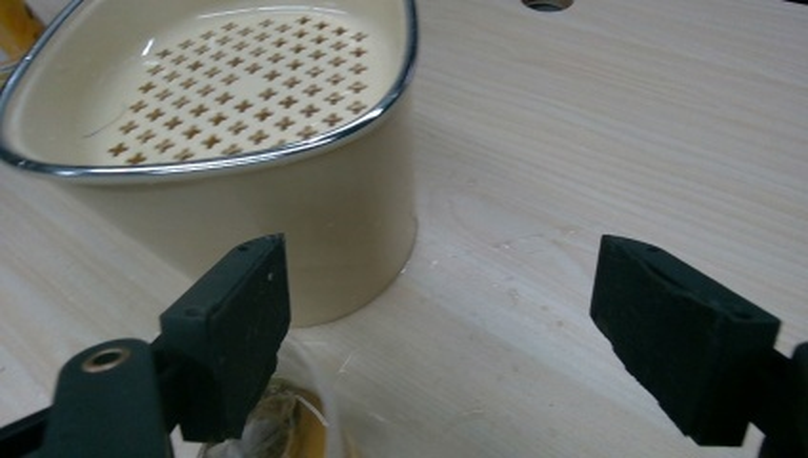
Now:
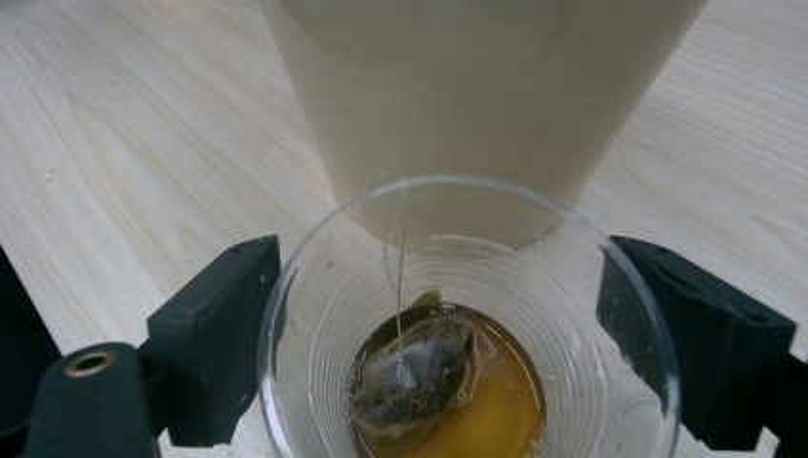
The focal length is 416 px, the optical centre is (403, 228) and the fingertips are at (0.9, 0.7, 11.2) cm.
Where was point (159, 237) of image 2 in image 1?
[52, 356]
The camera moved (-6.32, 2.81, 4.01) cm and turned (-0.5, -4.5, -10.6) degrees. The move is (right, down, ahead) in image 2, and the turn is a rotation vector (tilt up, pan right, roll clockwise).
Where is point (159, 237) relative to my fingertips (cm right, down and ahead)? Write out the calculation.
In image 1: (52, 356)
Lens distortion: small
Corrected for the turn = (52, 356) rotated by (0.5, 4.5, 10.6) degrees = (89, 285)
Disparity in x = 89 - 159 = -70 px
Pixels from centre = 89 - 403 = -314 px
Depth = (focal length * move right - pixels from centre * move ahead) / disparity = (416 * (-6.32) - (-314) * 4.01) / (-70) = (-2629.12 - (-1259.14)) / (-70) = -1369.98 / (-70) = 19.6 cm
Right of the camera = (x - centre x) * depth / focal length = (159 - 403) * 19.6 / 416 = -11.5 cm
Down from the camera = (y - centre y) * depth / focal length = (237 - 228) * 19.6 / 416 = 0.4 cm
Offset = (right, down, depth) - fingertips = (-11.5, 0.4, 19.6) - (0.9, 0.7, 11.2) = (-12.4, -0.3, 8.4) cm
Between the fingers? no
